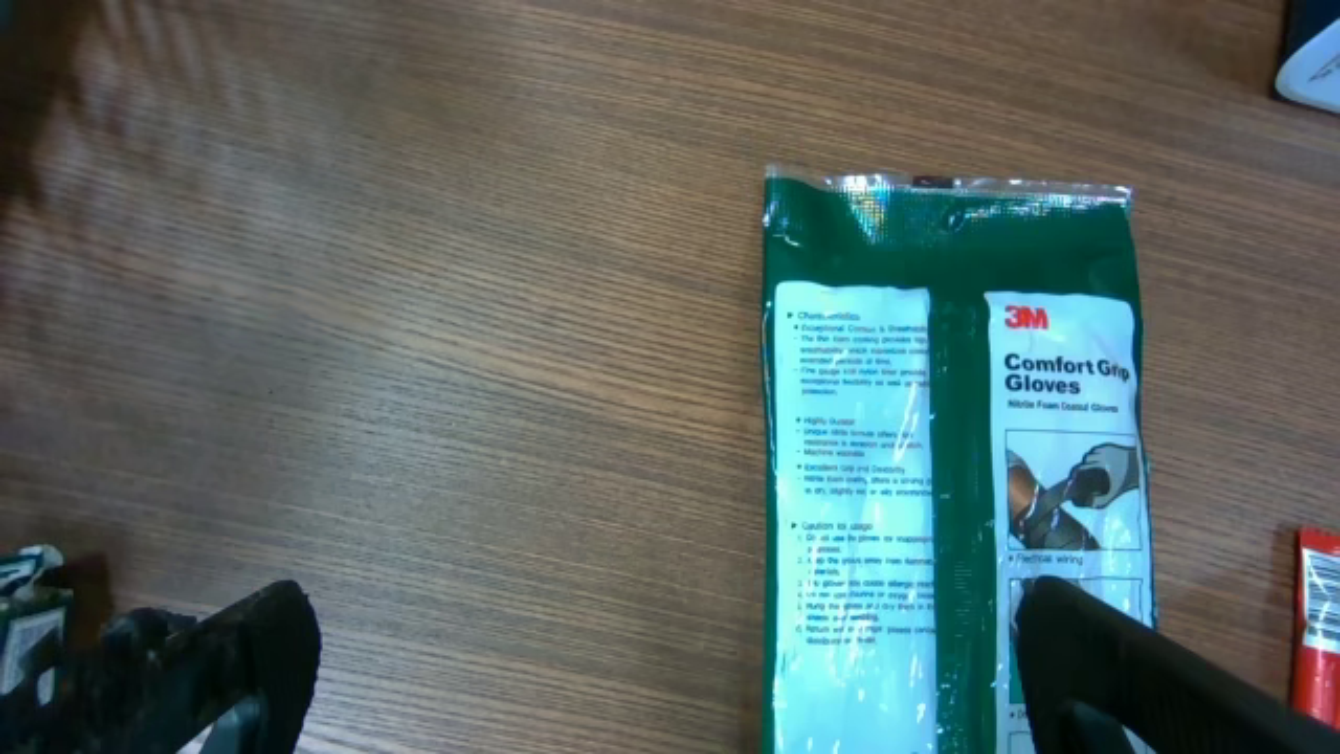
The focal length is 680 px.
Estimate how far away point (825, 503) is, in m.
0.22
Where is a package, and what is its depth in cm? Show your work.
Location: (955, 453)
Endpoints: (769, 461), (1144, 459)
Size in pixels = √((1144 − 769)² + (461 − 459)²) = 375 px
True size ≈ 12.8 cm
Depth = focal length × true size / size in pixels = 680 × 12.8 / 375 = 23.2 cm
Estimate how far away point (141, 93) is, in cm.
24.0
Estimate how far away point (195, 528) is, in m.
0.22
